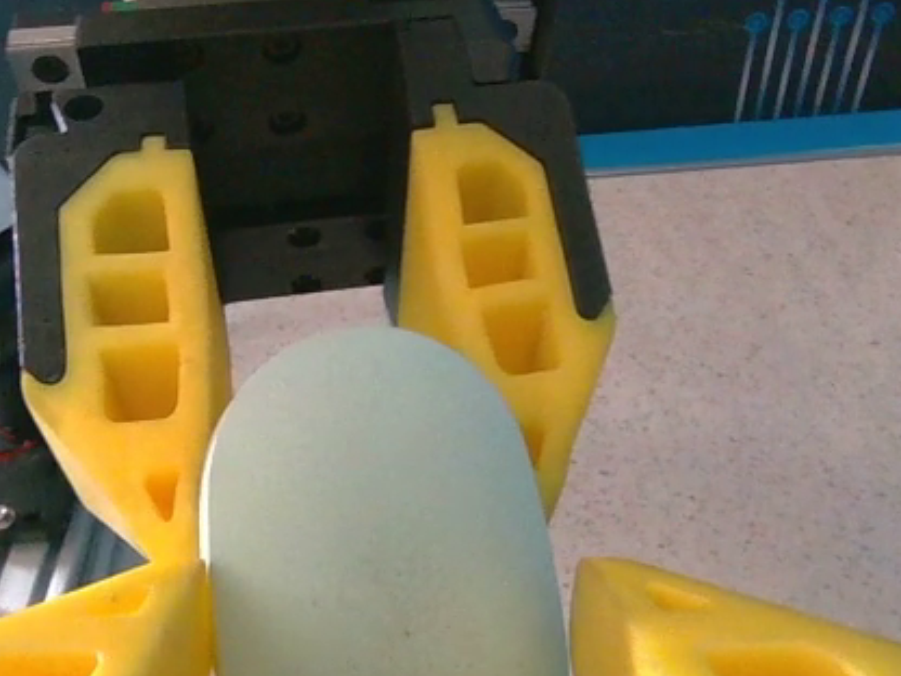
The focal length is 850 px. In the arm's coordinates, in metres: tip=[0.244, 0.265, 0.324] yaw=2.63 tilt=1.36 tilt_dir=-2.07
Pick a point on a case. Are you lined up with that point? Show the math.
Case: pixel (382, 564)
Where the gripper would land if it went straight down: (396, 603)
Error right in the picture ~ -0.001 m
Error up in the picture ~ 0.002 m
Picture right, in the arm's axes = (cos(yaw), sin(yaw)) = (cos(2.63), sin(2.63)) = (-0.872, 0.490)
Picture up, in the arm's axes = (-sin(yaw), cos(yaw)) = (-0.490, -0.872)
Move = error right * picture right + error up * picture up = -0.001 * (-0.872, 0.490) + 0.002 * (-0.490, -0.872) = (0.000, -0.002) m
Goal = tip + move = (0.244, 0.265) + (0.000, -0.002) = (0.244, 0.263) m
Distance to move = sqrt(0.000**2 + (-0.002)**2) = 0.002 m
Lined up (within 0.02 m)? 0.002 < 0.02, so yes
